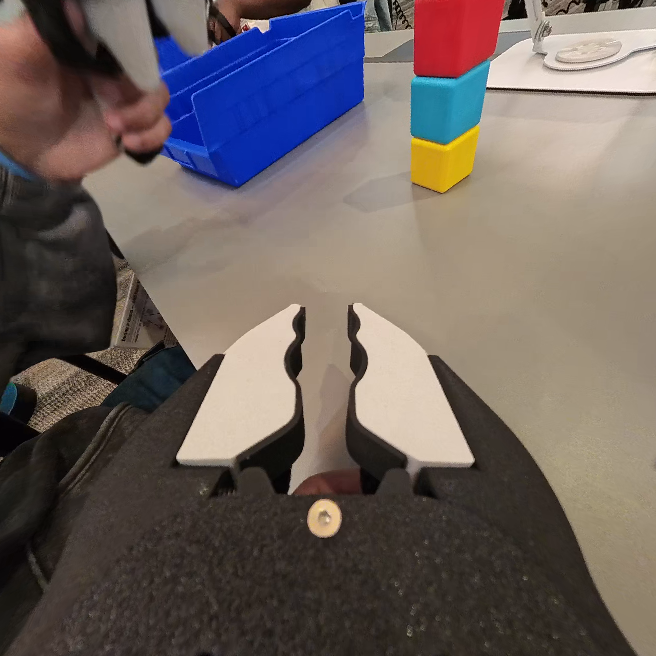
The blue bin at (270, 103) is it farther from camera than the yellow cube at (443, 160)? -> yes
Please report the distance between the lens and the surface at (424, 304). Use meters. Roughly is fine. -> 0.20m
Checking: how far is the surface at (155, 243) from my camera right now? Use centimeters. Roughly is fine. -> 34cm
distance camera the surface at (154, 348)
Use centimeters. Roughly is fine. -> 53cm
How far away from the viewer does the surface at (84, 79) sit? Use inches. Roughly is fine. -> 8in
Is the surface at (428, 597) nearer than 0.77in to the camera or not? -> no
